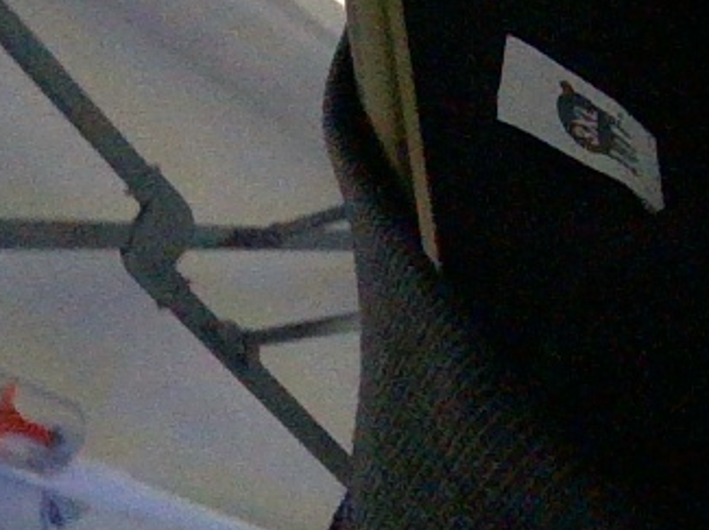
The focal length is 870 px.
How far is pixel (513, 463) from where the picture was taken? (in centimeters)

6.3 cm

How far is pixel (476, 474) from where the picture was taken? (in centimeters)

6.4 cm

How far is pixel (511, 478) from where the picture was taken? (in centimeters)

6.3 cm

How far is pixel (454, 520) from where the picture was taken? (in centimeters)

6.4 cm

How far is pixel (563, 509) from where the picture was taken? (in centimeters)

6.1 cm

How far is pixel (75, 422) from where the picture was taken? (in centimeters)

98.7 cm

